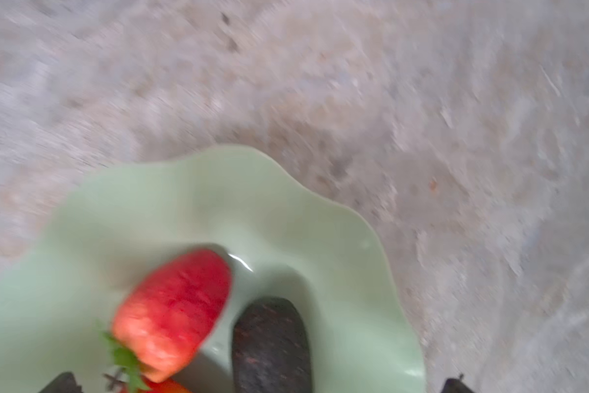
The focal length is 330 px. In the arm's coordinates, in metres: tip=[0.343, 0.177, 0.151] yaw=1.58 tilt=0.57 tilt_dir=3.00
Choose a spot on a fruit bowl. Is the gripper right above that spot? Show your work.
Fruit bowl: pixel (304, 251)
Spot straight below the gripper: (253, 309)
Gap right in the image ≈ 0.031 m
Gap up in the image ≈ 0.032 m
Image right, in the arm's axes = (cos(yaw), sin(yaw)) = (cos(1.58), sin(1.58)) = (-0.009, 1.000)
Image up, in the arm's axes = (-sin(yaw), cos(yaw)) = (-1.000, -0.009)
Move = gap right · image right + gap up · image up = 0.031 · (-0.009, 1.000) + 0.032 · (-1.000, -0.009) = (-0.032, 0.031) m
Goal = tip + move = (0.343, 0.177) + (-0.032, 0.031) = (0.311, 0.208) m
Length of the move = √((-0.032)² + 0.031²) = 0.045 m
Lined up (within 0.02 m)? 0.045 ≥ 0.02, so no
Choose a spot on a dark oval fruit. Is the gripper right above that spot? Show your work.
Dark oval fruit: pixel (272, 364)
Spot straight below the gripper: (253, 309)
Gap right in the image ≈ 0.011 m
Gap up in the image ≈ -0.029 m
Image right, in the arm's axes = (cos(yaw), sin(yaw)) = (cos(1.58), sin(1.58)) = (-0.009, 1.000)
Image up, in the arm's axes = (-sin(yaw), cos(yaw)) = (-1.000, -0.009)
Move = gap right · image right + gap up · image up = 0.011 · (-0.009, 1.000) + (-0.029) · (-1.000, -0.009) = (0.029, 0.011) m
Goal = tip + move = (0.343, 0.177) + (0.029, 0.011) = (0.372, 0.188) m
Length of the move = √(0.029² + 0.011²) = 0.031 m
Lined up (within 0.02 m)? 0.031 ≥ 0.02, so no
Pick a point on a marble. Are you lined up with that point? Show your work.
Marble: pixel (487, 61)
Spot straight below the gripper: (253, 309)
Gap right in the image ≈ 0.181 m
Gap up in the image ≈ 0.165 m
Image right, in the arm's axes = (cos(yaw), sin(yaw)) = (cos(1.58), sin(1.58)) = (-0.009, 1.000)
Image up, in the arm's axes = (-sin(yaw), cos(yaw)) = (-1.000, -0.009)
Move = gap right · image right + gap up · image up = 0.181 · (-0.009, 1.000) + 0.165 · (-1.000, -0.009) = (-0.167, 0.180) m
Goal = tip + move = (0.343, 0.177) + (-0.167, 0.180) = (0.176, 0.357) m
Length of the move = √((-0.167)² + 0.180²) = 0.246 m
Lined up (within 0.02 m)? 0.246 ≥ 0.02, so no
